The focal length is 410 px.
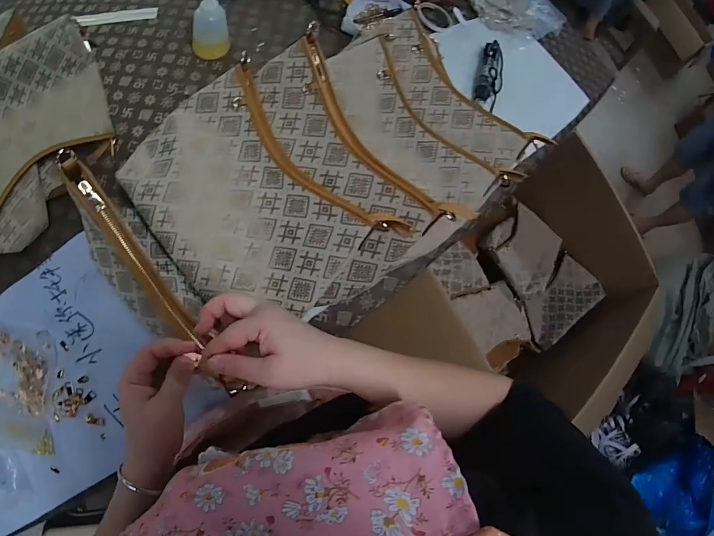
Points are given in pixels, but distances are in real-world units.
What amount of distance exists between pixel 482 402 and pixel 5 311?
0.67m

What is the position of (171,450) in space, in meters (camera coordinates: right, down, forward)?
(-0.153, 0.164, 0.305)

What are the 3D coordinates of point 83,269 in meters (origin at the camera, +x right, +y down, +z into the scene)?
(-0.412, 0.009, 0.521)

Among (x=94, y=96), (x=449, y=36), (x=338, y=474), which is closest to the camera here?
(x=338, y=474)

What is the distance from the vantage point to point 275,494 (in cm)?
22.8

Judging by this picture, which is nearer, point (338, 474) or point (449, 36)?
point (338, 474)

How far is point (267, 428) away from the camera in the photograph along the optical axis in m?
0.38

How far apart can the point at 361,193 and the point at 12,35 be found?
25.88 inches

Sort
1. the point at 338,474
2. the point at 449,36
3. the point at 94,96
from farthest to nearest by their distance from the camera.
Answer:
the point at 449,36 > the point at 94,96 > the point at 338,474

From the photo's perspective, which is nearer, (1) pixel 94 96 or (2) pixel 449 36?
(1) pixel 94 96

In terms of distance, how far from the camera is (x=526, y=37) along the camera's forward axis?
0.87 m

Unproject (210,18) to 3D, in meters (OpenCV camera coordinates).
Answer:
(-0.228, -0.417, 0.558)

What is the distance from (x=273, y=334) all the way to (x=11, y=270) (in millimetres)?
501

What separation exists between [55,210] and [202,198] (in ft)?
0.92

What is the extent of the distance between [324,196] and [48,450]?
0.56 meters

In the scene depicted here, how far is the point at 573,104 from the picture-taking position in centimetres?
90.6

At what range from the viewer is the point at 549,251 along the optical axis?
1404 mm

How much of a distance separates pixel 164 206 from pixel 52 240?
238mm

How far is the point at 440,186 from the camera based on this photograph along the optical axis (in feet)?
1.85

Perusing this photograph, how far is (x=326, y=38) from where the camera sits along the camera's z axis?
0.73 metres

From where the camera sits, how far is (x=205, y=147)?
490 mm

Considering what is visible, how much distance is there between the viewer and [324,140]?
1.629ft
